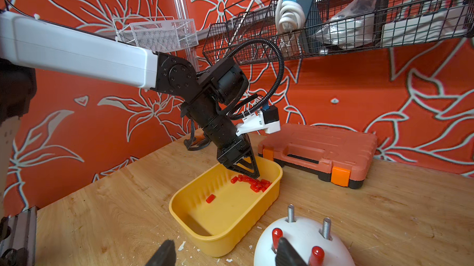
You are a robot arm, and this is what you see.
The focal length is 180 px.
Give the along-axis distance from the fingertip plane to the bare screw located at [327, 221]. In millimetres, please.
78 mm.

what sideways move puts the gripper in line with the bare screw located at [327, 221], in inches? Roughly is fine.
Right by 4 in.

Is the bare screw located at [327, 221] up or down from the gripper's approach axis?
Down.

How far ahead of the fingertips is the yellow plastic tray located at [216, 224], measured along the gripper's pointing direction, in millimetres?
213 mm.

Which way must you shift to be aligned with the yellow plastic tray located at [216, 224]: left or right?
Left.

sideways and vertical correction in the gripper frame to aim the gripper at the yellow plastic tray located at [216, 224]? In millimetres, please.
Left by 23 mm, down by 225 mm.

